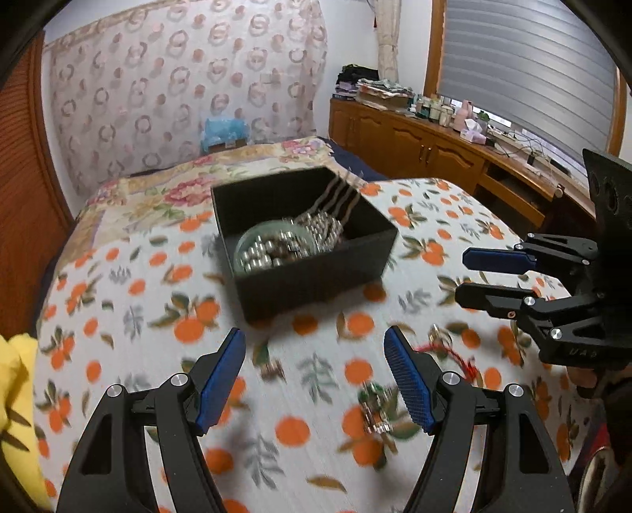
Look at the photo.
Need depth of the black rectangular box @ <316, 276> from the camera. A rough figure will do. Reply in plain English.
Maybe 17 centimeters.

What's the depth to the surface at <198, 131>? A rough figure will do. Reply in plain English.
The camera is 157 centimeters from the surface at <198, 131>.

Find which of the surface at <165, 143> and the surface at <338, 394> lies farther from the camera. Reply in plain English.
The surface at <165, 143> is further.

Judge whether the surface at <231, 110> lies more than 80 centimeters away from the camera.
Yes.

